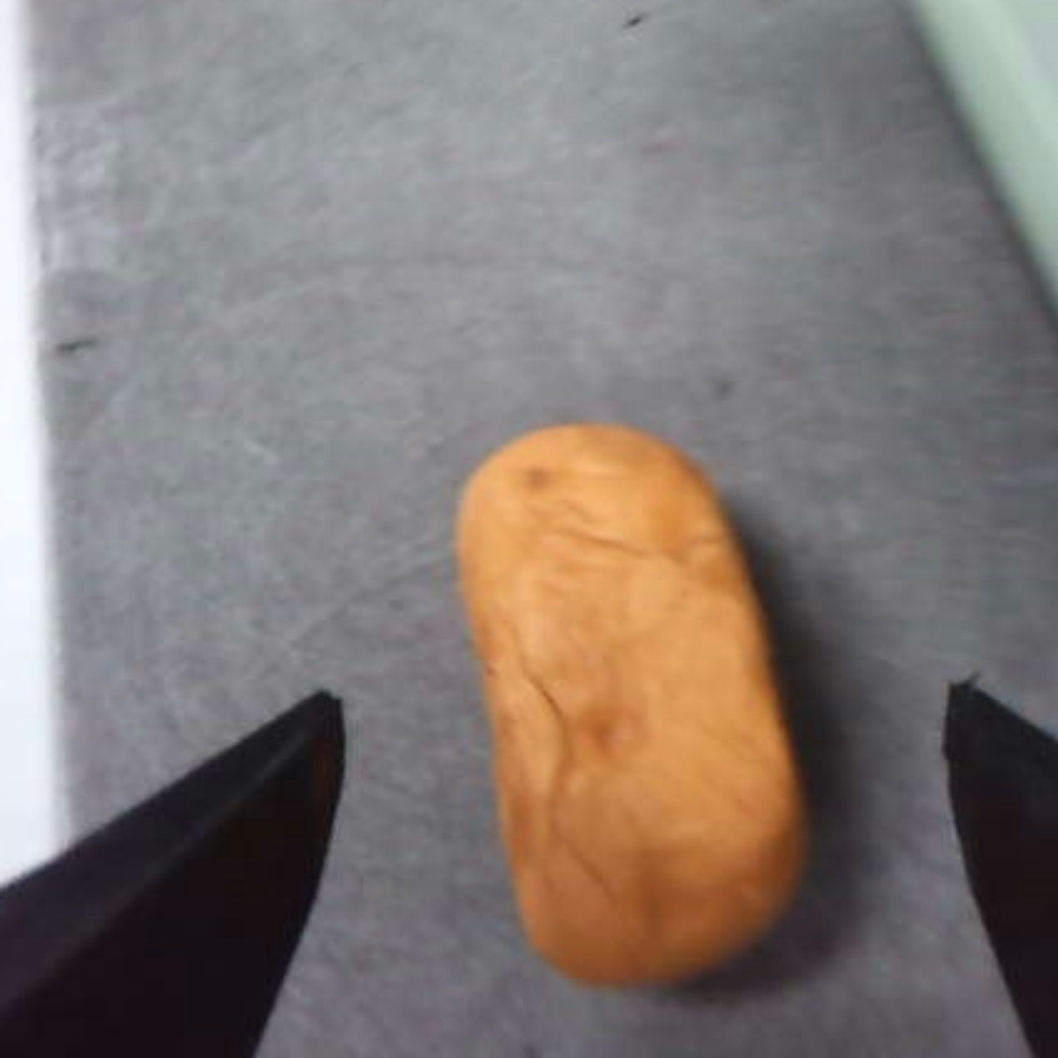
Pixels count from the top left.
- Not the length, the width: how wide is the potato? No need to be exact. Tell me briefly.
- The potato: about 0.05 m.
- Depth of the potato from the viewer? No need to be exact. Answer in a sentence.
- The depth is 0.17 m.
- how long the potato in real life
No need to be exact. Tell me briefly.
- around 0.09 m
